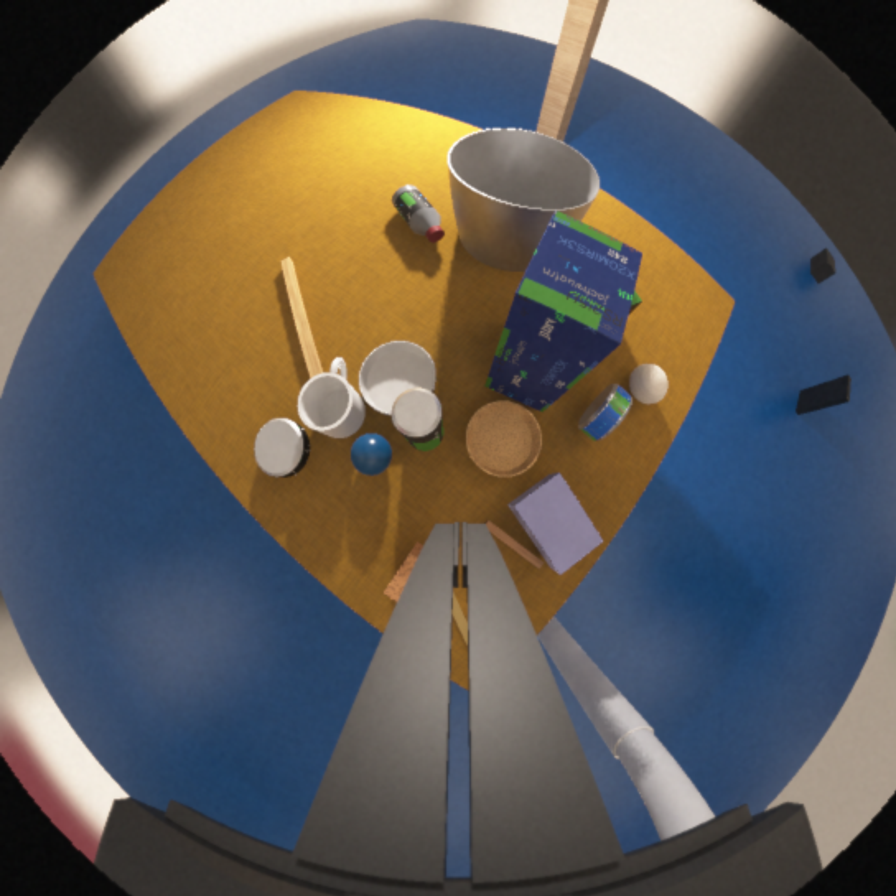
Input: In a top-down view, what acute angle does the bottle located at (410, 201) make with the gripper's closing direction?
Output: About 61°.
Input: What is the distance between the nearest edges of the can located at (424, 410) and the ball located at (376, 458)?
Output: About 2.4 cm.
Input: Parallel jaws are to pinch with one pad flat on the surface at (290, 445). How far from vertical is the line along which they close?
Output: About 1°.
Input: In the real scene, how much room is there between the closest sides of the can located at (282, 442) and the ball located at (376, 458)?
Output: About 7.3 cm.
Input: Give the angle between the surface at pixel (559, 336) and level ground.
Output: About 90°.
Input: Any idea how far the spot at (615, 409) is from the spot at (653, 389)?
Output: About 9.8 cm.
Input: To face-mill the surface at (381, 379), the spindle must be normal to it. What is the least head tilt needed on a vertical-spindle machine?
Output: About 0°.
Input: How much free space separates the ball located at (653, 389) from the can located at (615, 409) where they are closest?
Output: About 2.8 cm.
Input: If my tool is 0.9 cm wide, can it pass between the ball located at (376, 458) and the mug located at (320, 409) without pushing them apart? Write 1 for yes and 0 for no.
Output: 1
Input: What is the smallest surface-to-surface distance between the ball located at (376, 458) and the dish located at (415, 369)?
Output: About 3.2 cm.
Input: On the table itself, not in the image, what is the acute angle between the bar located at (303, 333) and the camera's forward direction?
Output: About 20°.
